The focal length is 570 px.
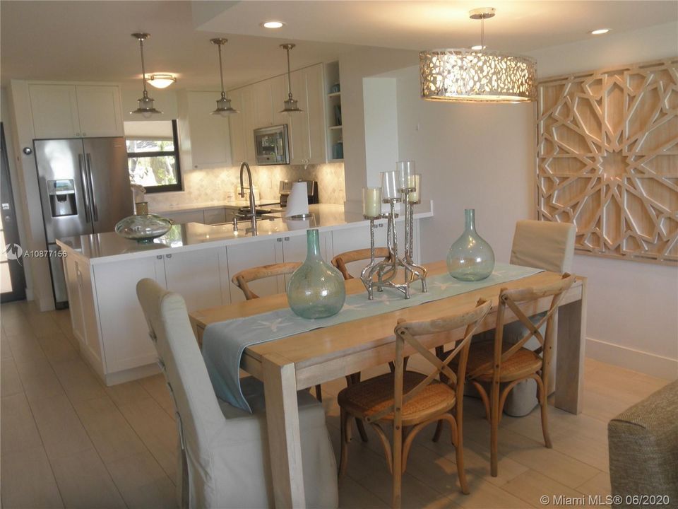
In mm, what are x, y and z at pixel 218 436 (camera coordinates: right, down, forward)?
(-440, 664, 2088)

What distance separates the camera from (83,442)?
10.1 feet

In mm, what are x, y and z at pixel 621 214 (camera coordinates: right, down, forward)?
(1753, -247, 3545)

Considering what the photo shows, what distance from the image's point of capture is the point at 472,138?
14.8 ft

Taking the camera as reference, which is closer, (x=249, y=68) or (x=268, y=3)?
(x=268, y=3)

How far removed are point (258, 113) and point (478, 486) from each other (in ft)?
17.8

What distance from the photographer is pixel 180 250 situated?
3.85 m

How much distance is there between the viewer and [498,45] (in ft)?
12.2

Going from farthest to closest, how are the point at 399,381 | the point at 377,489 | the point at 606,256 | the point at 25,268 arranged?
the point at 25,268 → the point at 606,256 → the point at 377,489 → the point at 399,381

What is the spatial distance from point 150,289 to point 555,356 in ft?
7.54

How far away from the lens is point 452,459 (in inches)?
106

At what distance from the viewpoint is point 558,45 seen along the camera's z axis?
3744 millimetres

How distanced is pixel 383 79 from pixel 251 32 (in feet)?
7.50

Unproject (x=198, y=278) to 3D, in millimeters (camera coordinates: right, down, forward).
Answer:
(-976, 165, 3980)

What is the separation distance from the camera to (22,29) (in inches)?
149

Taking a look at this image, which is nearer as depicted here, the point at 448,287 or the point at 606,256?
the point at 448,287

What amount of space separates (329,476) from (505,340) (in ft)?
4.64

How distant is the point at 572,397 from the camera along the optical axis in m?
3.06

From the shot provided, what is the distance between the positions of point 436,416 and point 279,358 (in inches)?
27.8

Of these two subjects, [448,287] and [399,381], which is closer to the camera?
[399,381]

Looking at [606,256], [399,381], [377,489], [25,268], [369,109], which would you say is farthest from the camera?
[25,268]

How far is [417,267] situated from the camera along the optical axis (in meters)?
2.84

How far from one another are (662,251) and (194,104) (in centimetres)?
566
